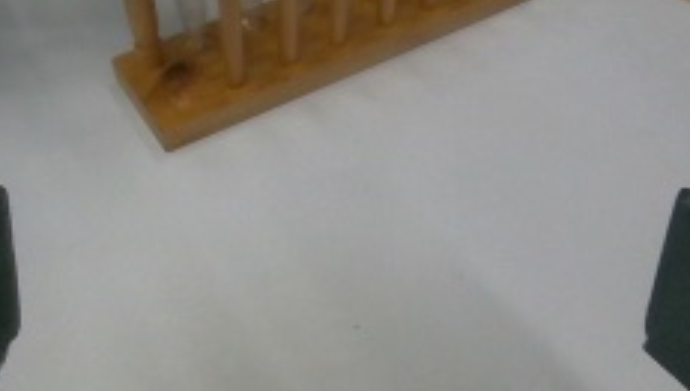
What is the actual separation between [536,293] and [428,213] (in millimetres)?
54

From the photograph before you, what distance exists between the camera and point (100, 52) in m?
0.35

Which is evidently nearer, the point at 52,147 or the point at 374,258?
the point at 374,258

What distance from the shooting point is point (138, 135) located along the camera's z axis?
0.31 m

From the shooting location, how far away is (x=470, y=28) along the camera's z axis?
37.5 centimetres

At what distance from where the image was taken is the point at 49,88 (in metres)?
0.33

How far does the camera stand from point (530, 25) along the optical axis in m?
0.38

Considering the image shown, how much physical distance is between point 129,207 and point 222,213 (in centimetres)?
4.1

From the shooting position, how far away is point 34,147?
0.984ft

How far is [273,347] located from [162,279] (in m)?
0.05

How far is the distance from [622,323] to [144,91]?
22.9 centimetres

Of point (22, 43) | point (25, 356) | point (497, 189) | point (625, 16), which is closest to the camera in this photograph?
point (25, 356)

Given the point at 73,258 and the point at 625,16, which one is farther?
the point at 625,16

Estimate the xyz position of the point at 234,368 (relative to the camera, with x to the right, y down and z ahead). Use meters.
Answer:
(-0.040, 0.062, 0.231)

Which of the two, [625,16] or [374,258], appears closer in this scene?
[374,258]

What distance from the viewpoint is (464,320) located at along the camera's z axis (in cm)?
25.0

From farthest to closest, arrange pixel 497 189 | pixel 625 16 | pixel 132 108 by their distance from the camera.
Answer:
pixel 625 16 → pixel 132 108 → pixel 497 189

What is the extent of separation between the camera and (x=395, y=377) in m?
0.23

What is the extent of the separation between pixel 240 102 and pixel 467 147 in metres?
0.11

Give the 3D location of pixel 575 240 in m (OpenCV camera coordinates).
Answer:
(0.092, 0.018, 0.278)

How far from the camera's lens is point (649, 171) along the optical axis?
305mm

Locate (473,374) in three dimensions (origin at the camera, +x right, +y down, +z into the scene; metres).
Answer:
(0.044, 0.062, 0.235)
